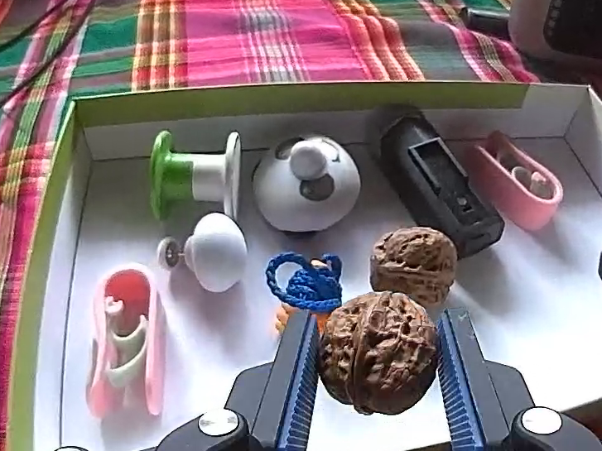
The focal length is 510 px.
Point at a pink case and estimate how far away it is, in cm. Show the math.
Location: (516, 179)
Edge pixels: (471, 148), (554, 217)
Span in pixels = √((554 − 471)² + (217 − 148)²) = 108 px
Real span ≈ 4.7 cm
Depth = focal length × real span / span in pixels = 510 × 4.7 / 108 = 22.2 cm
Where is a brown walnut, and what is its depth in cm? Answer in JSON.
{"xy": [378, 352], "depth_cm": 10.7}
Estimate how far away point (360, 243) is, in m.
0.20
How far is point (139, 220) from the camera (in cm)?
18.4
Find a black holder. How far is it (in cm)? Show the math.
Location: (441, 187)
Edge pixels: (387, 125), (481, 251)
Span in pixels = √((481 − 387)² + (251 − 125)²) = 157 px
Real span ≈ 6.5 cm
Depth = focal length × real span / span in pixels = 510 × 6.5 / 157 = 21.1 cm
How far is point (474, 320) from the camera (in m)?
0.18
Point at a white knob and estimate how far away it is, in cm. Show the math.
Location: (218, 241)
Edge pixels: (196, 223), (239, 282)
Span in pixels = √((239 − 196)² + (282 − 223)²) = 73 px
Real span ≈ 2.4 cm
Depth = focal length × real span / span in pixels = 510 × 2.4 / 73 = 16.8 cm
